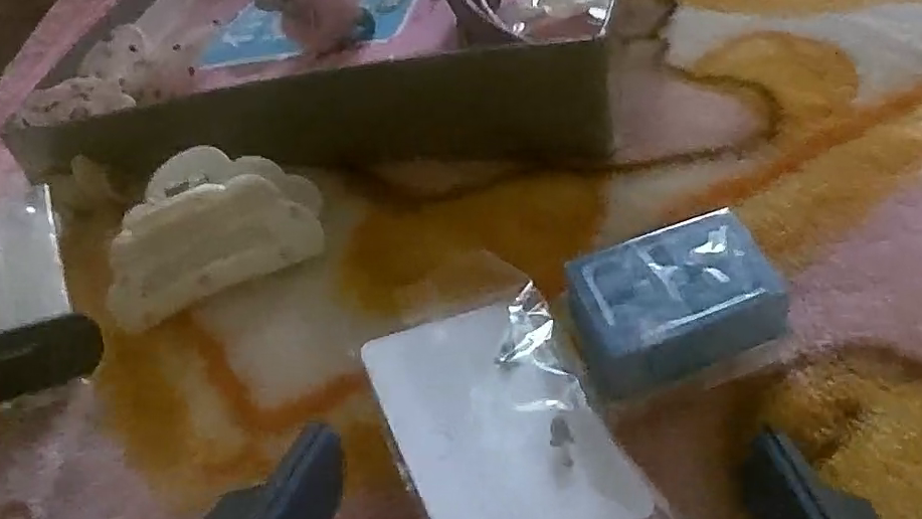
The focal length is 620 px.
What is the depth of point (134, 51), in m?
0.256
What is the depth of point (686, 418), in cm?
12.8
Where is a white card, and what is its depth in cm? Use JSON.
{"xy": [511, 458], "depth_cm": 11.5}
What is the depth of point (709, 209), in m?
0.166
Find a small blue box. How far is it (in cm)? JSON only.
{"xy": [677, 307], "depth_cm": 12.0}
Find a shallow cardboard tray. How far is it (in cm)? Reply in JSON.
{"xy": [390, 106], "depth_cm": 17.8}
